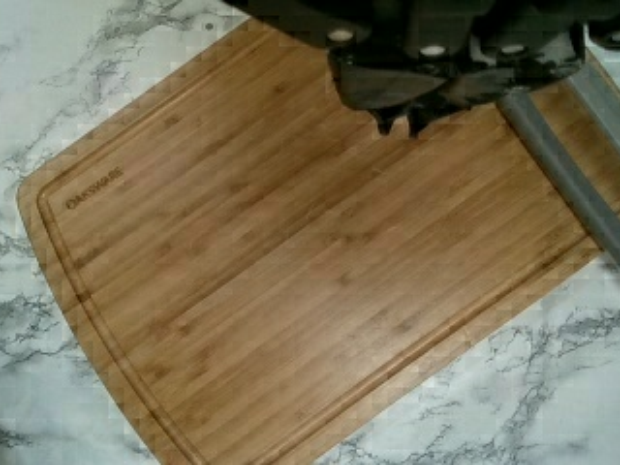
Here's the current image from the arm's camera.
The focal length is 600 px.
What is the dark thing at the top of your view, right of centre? It looks like part of my own black gripper.
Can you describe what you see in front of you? A brown wooden cutting board with a groove around its edge lies at an angle on a white surface with grey marbled veins. My black gripper hangs in at the top, and grey bar-like parts cross the board's right side. Nothing is resting in the open middle of the board.
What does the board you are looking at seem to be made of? It seems to be made of strips of bamboo or a similar wood.
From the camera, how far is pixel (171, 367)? 433 millimetres
